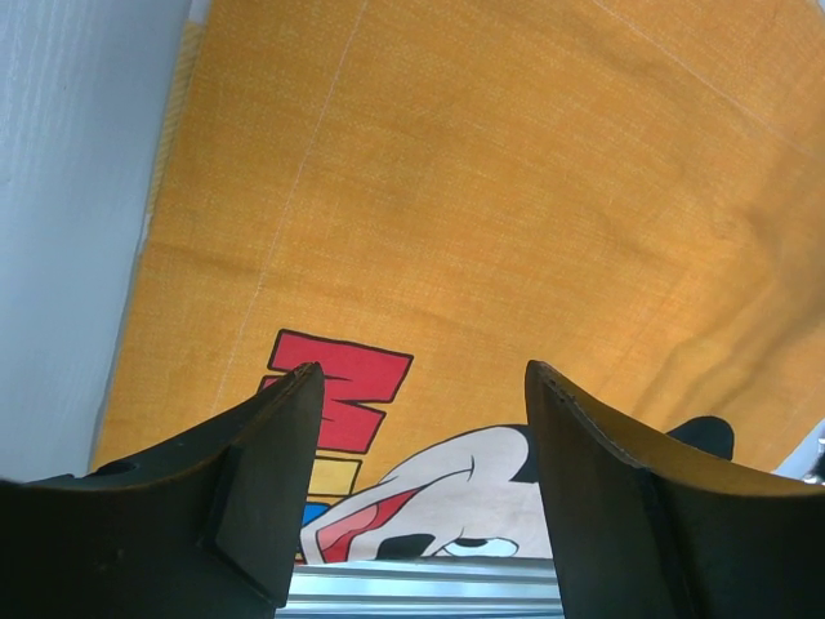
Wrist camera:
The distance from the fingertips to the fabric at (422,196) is 10.8cm.
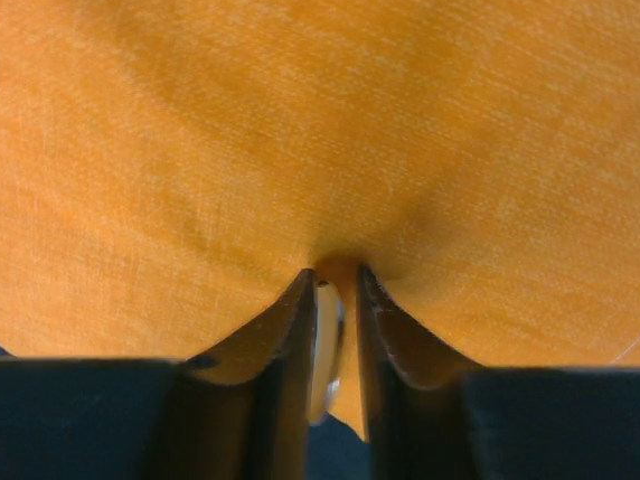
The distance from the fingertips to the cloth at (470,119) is 6.6cm.
